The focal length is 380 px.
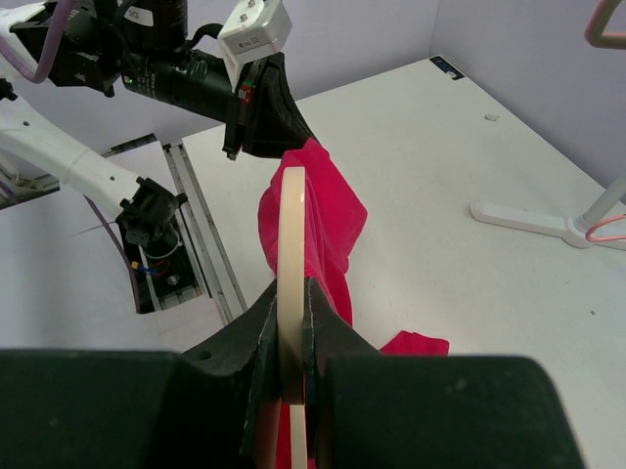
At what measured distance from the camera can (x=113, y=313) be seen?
24.75 inches

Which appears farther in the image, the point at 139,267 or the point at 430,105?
the point at 430,105

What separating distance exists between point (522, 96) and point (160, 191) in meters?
0.773

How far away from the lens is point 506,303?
0.603 meters

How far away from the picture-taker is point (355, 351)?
7.8cm

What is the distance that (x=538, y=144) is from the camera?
0.799 meters

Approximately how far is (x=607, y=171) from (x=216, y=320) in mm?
772

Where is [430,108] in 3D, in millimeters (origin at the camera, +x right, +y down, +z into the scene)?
(272, -304, 882)

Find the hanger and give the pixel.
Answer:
(291, 220)

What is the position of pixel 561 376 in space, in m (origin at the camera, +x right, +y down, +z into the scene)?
(0.352, 0.193, 0.536)

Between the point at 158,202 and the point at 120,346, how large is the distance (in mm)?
233

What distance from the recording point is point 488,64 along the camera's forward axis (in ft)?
2.885

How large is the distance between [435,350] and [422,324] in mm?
45

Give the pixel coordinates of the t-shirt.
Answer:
[328, 220]

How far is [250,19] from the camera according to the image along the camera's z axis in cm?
28.2

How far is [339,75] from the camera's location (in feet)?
3.151

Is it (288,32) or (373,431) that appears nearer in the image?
(373,431)

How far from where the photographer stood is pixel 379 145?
0.823m

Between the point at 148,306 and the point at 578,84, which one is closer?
the point at 148,306
